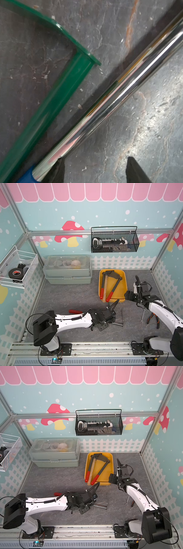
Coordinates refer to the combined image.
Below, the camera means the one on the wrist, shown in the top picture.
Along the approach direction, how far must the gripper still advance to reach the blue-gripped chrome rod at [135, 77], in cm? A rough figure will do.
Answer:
4 cm
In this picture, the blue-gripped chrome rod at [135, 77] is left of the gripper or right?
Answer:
right
